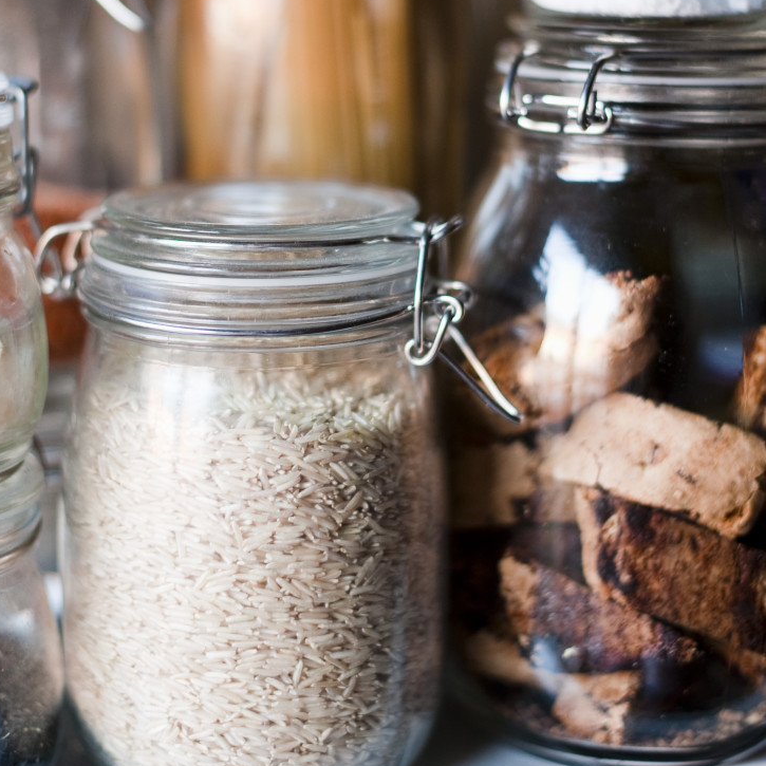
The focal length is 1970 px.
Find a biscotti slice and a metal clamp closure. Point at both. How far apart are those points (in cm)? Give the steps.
Biscotti slice: at (585, 624), depth: about 57.7 cm
Metal clamp closure: at (446, 325), depth: about 56.4 cm
Offset across the image: about 9.7 cm
Depth offset = 57.7 - 56.4 = 1.3 cm
Distance = sqrt(offset across the image^2 + depth offset^2) = sqrt(9.7^2 + 1.3^2) = 9.8 cm
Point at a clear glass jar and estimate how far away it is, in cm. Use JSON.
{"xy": [256, 502], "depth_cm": 53.7}
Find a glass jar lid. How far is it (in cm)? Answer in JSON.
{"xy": [251, 257], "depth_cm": 54.5}
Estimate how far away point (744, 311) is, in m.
0.571
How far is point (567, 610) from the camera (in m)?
0.580
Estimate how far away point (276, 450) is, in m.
0.536
